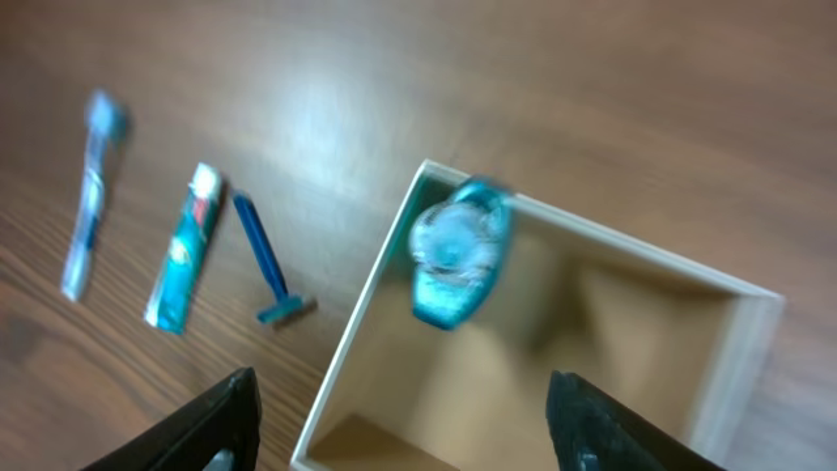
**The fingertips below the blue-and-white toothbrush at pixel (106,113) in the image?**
Yes.

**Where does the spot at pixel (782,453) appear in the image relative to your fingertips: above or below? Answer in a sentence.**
The spot at pixel (782,453) appears below the fingertips in the image.

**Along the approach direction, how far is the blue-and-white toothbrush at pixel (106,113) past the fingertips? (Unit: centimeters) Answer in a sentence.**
The gripper's remaining advance to be level with the blue-and-white toothbrush at pixel (106,113) is 33.3cm.

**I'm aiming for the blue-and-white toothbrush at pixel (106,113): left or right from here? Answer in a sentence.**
To reach the blue-and-white toothbrush at pixel (106,113), the hand has to go left.

